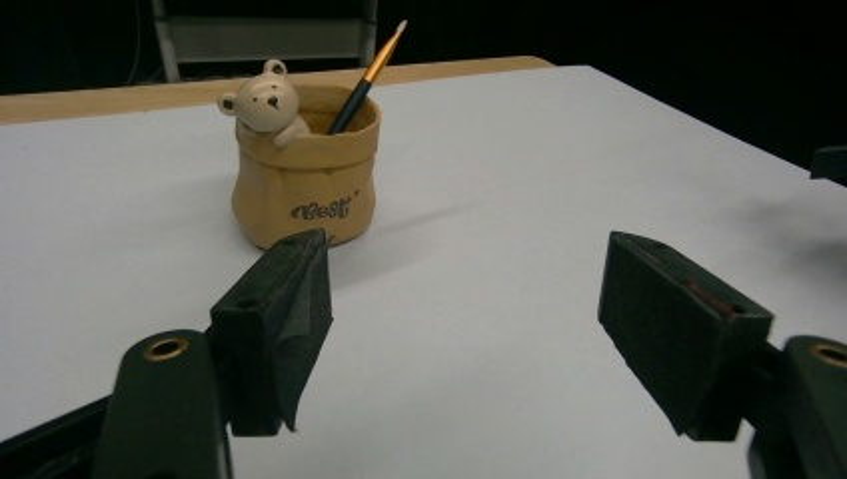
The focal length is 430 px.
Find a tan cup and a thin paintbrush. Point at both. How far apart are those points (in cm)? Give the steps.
Tan cup: pixel (304, 184), depth ≈ 22.8 cm
Thin paintbrush: pixel (360, 92), depth ≈ 25.0 cm
Gap across the image ≈ 6.2 cm
Depth gap = 25.0 − 22.8 = 2.2 cm
Distance = √(gap across the image² + depth gap²) = √(6.2² + 2.2²) = 6.6 cm
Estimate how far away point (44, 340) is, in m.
0.19
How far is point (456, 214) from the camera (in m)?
0.31
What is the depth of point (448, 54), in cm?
242.2
